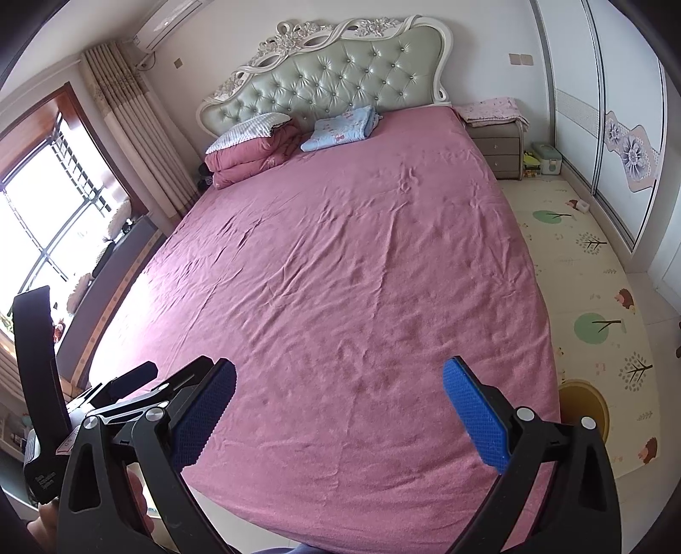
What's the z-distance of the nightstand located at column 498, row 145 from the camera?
about 4.3 feet
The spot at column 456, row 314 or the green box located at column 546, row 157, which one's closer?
the spot at column 456, row 314
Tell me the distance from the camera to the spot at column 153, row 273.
about 4.1 feet
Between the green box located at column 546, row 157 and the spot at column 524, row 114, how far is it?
about 1.2 feet
